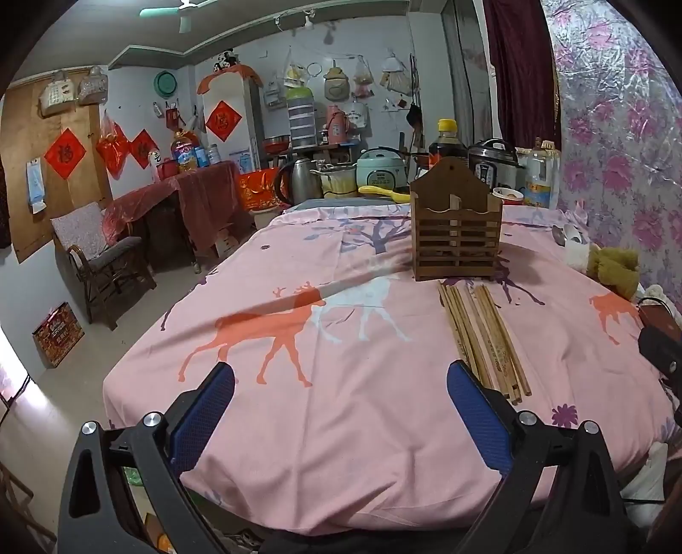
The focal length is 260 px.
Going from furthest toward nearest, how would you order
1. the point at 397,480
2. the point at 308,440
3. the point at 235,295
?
1. the point at 235,295
2. the point at 308,440
3. the point at 397,480

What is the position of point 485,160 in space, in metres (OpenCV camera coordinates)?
(0.551, -0.500, 0.814)

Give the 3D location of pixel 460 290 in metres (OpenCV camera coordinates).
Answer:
(0.180, 0.000, 0.374)

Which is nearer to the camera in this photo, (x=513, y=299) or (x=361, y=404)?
(x=361, y=404)

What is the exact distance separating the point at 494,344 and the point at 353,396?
19.0 cm

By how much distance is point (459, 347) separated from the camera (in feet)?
0.927

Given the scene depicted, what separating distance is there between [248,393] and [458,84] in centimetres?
268.4

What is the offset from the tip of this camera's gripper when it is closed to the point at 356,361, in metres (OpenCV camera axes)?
(0.015, 0.040, 0.137)

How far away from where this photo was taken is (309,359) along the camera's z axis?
268 millimetres

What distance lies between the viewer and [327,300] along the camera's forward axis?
34.7cm

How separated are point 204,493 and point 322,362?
0.177 metres

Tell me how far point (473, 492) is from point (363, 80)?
279.7 cm

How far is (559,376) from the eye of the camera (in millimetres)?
232

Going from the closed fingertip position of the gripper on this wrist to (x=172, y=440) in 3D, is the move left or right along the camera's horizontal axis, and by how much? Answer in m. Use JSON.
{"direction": "left", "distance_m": 0.053}

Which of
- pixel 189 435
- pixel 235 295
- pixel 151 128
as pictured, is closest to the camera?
pixel 189 435

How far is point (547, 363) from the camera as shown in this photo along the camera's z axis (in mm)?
250

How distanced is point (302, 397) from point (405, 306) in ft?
0.604

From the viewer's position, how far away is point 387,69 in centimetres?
180.3

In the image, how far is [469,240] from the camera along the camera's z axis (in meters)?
0.381

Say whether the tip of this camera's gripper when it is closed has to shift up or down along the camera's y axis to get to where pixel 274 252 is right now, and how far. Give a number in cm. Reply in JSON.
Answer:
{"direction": "up", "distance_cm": 10.2}

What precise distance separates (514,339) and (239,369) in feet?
1.105

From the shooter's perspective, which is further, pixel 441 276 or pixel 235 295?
pixel 441 276

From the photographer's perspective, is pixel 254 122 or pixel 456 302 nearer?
pixel 456 302

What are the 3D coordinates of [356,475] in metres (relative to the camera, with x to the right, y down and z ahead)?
(0.011, 0.145, 0.169)

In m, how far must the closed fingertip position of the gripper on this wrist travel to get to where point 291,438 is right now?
0.118

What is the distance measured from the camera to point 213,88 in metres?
1.703

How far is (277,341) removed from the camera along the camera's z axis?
286 millimetres
